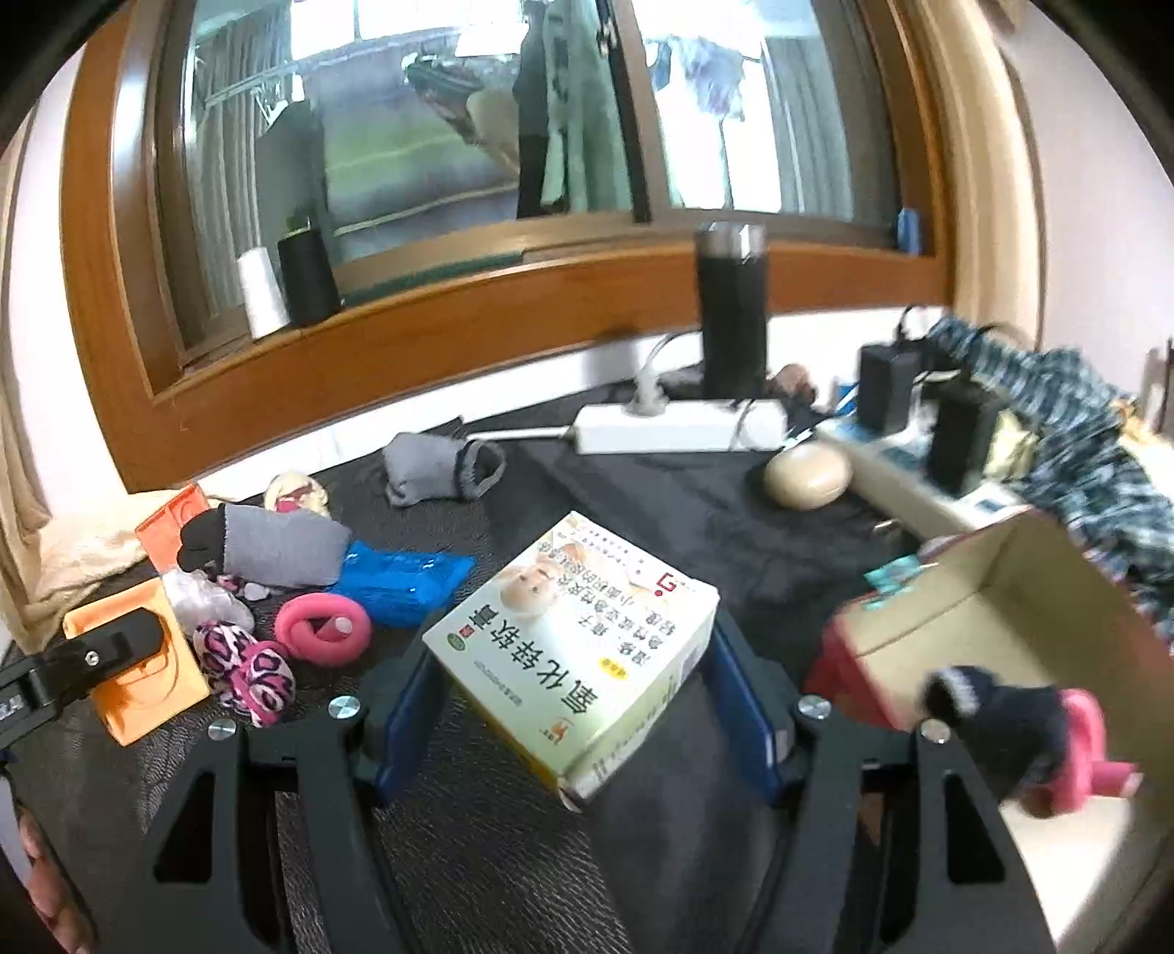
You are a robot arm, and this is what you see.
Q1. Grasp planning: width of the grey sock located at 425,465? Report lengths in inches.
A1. 1.9 in

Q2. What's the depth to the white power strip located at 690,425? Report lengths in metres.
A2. 0.371 m

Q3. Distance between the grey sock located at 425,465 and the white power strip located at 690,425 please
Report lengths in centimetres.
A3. 21.9 cm

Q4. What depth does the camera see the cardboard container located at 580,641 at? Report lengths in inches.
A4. 3.5 in

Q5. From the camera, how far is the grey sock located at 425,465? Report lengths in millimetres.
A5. 335 mm

